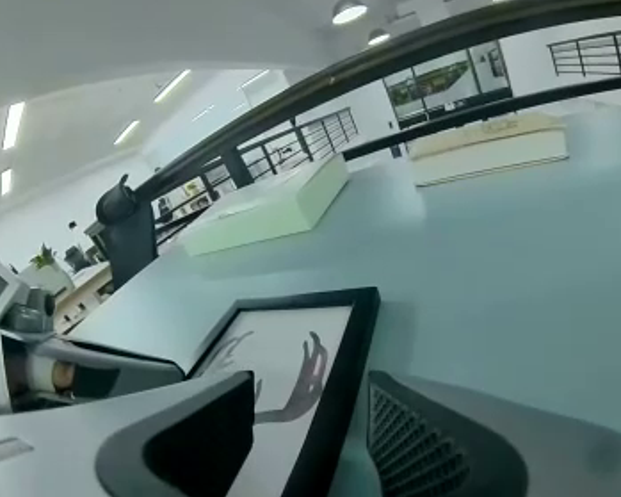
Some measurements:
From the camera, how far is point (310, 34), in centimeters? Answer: 431.3 centimeters
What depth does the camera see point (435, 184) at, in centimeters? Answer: 34.9 centimeters
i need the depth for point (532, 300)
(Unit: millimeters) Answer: 136 millimeters
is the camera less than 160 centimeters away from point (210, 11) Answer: No
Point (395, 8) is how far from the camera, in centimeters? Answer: 405.2 centimeters
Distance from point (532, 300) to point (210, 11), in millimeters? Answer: 3877 millimeters
